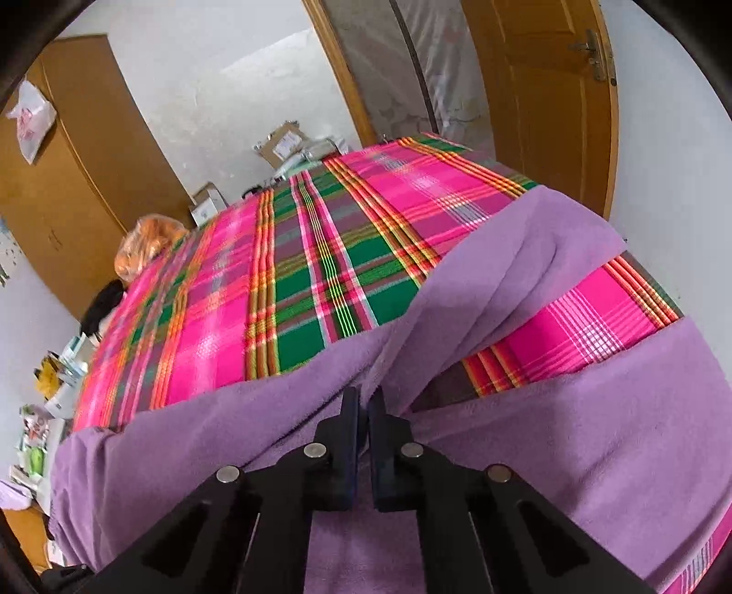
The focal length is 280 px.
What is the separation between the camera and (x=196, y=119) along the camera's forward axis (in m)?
0.918

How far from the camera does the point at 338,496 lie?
6.4 centimetres

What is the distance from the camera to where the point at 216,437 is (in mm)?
125

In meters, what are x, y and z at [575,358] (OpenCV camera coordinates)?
(0.121, 0.021, 0.126)

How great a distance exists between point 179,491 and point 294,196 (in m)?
0.430

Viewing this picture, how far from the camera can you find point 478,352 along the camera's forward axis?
0.152m

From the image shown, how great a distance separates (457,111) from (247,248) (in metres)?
1.642

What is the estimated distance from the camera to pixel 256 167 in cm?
118.7

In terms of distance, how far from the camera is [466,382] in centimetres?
14.3

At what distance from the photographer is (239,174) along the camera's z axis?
1.197 meters

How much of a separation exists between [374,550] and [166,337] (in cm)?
31.5

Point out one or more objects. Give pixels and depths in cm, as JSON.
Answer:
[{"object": "plaid bedspread", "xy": [298, 274], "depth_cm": 26.0}, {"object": "orange bag", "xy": [147, 242], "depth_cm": 65.3}]

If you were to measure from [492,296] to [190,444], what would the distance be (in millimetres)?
185

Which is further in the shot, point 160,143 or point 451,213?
point 160,143

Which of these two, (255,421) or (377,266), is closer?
(255,421)

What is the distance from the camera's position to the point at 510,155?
1253 millimetres

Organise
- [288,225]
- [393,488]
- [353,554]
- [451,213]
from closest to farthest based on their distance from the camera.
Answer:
[393,488] → [353,554] → [451,213] → [288,225]

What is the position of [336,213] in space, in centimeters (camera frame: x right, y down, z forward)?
(-3.2, -13.1, 32.1)
